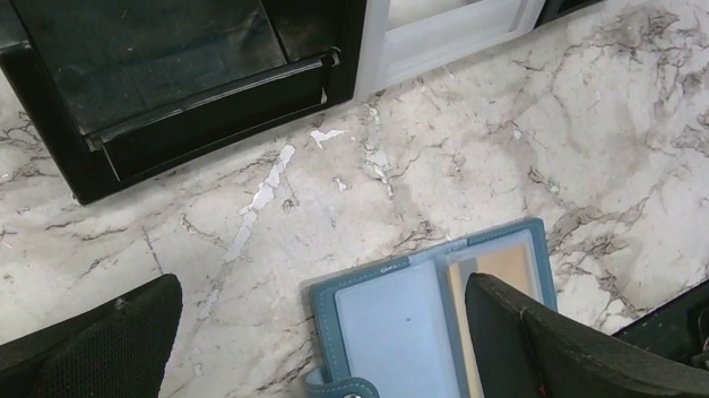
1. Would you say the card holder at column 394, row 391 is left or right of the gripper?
Right
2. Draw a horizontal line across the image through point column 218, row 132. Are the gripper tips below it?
Yes
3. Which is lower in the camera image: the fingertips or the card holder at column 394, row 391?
The card holder at column 394, row 391
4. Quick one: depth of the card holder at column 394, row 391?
Roughly 9.9 inches
